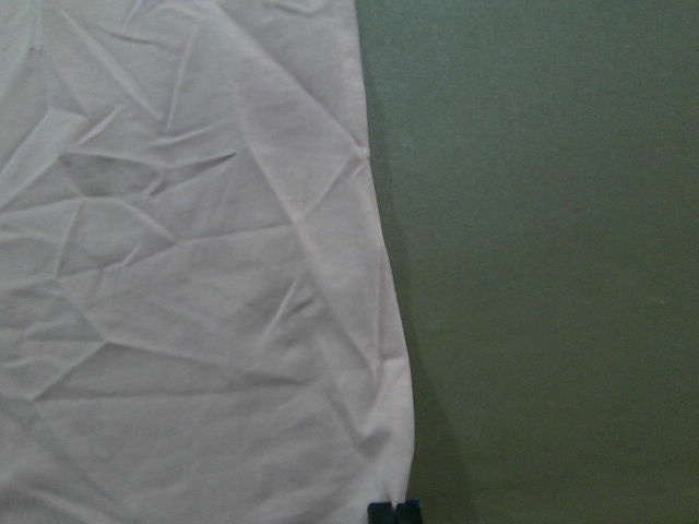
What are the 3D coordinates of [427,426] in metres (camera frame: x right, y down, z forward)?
(0.025, 0.054, 0.165)

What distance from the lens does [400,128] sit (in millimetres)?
174

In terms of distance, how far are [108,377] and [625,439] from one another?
0.563ft

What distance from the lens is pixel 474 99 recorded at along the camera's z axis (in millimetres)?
174

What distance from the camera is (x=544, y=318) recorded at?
16.7cm

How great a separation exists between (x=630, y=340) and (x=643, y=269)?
24 mm

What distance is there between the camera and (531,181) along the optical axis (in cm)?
17.1

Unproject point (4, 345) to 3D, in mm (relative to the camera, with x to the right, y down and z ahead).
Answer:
(-118, 29, 172)

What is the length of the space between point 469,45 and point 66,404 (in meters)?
0.185

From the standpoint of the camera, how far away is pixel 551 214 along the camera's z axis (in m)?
0.169

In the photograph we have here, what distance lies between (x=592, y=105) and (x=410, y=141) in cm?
6.3

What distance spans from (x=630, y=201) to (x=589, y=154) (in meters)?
0.021

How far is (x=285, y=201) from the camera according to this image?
6.80 inches

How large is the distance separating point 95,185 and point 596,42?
0.591 feet

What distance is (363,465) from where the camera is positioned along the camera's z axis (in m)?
0.165

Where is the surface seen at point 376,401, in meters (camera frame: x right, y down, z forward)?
(0.008, 0.046, 0.166)

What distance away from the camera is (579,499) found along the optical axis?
0.531 feet

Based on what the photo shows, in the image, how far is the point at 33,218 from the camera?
17.5cm
